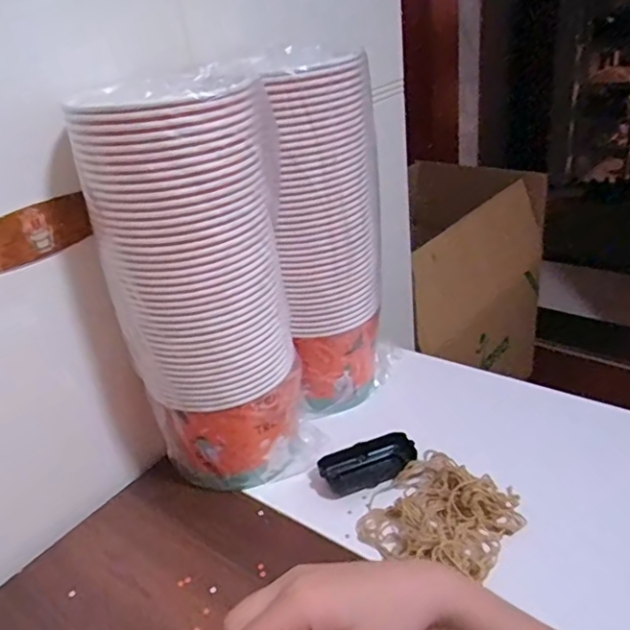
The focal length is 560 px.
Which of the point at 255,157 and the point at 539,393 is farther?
the point at 539,393

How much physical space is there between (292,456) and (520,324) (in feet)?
3.713

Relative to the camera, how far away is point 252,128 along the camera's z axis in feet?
1.598

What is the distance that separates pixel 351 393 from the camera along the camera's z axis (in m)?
0.742

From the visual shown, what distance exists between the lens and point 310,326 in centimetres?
66.1

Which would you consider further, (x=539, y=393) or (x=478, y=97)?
(x=478, y=97)

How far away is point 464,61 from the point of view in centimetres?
224.5

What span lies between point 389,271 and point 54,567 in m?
0.792

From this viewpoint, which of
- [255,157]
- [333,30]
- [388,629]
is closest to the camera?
[388,629]

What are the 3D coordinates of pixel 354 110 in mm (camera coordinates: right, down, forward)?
(41, -209, 578)

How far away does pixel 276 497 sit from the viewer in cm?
63.7

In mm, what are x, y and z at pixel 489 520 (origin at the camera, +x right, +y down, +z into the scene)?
(174, 205, 563)

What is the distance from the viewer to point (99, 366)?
0.643 meters

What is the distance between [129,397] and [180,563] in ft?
0.647

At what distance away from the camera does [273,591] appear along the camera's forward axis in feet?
0.982

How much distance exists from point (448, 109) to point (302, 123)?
152.2 centimetres

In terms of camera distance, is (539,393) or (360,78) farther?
(539,393)

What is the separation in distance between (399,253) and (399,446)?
0.561m

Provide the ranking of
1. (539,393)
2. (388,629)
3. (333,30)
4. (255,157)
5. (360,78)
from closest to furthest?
(388,629) < (255,157) < (360,78) < (539,393) < (333,30)

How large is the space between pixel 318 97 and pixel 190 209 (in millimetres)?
179

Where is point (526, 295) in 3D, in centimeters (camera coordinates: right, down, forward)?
(59.2, -5.5, 157.9)

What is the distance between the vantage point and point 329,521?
0.600 metres

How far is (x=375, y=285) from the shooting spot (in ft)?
2.267
